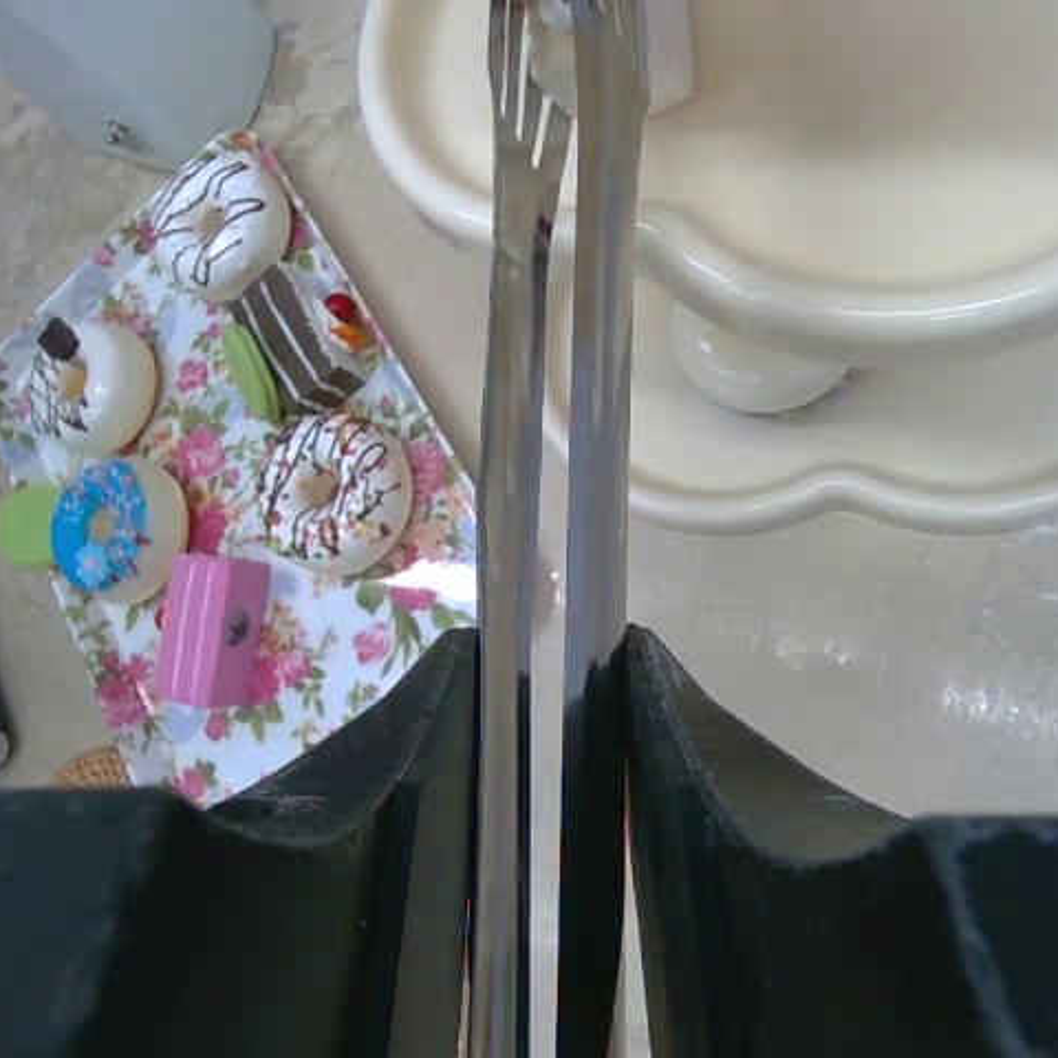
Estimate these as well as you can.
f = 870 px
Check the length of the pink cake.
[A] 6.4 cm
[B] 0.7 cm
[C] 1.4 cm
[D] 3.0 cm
A
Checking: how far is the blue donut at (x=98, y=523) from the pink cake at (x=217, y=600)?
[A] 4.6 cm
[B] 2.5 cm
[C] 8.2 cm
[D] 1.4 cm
C
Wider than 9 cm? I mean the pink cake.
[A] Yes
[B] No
B
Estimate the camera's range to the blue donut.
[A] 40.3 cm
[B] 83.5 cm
A
